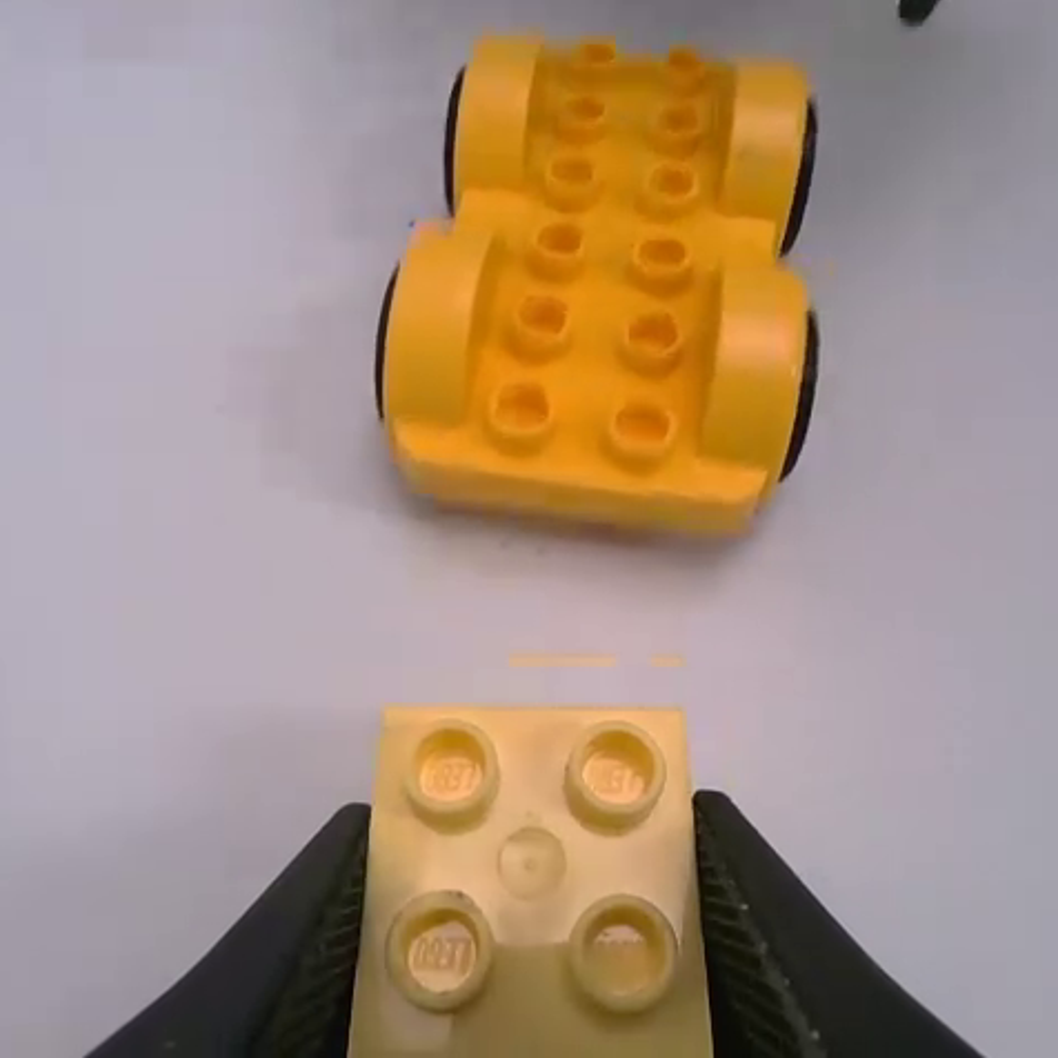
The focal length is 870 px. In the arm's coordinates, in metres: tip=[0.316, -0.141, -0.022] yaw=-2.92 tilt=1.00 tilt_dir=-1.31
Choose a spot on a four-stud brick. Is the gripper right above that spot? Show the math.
Four-stud brick: at (532, 865)
Where the gripper would land: (532, 847)
Gap right in the picture ≈ 0.000 m
Gap up in the picture ≈ -0.003 m
Picture right, in the arm's axes = (cos(yaw), sin(yaw)) = (cos(-2.92), sin(-2.92)) = (-0.976, -0.220)
Picture up, in the arm's axes = (-sin(yaw), cos(yaw)) = (0.220, -0.976)
Move = gap right × picture right + gap up × picture up = 0.000 × (-0.976, -0.220) + (-0.003) × (0.220, -0.976) = (-0.001, 0.003) m
Goal = tip + move = (0.316, -0.141) + (-0.001, 0.003) = (0.315, -0.138) m
Length of the move = √((-0.001)² + 0.003²) = 0.003 m
Lined up (within 0.02 m)? 0.003 < 0.02, so yes
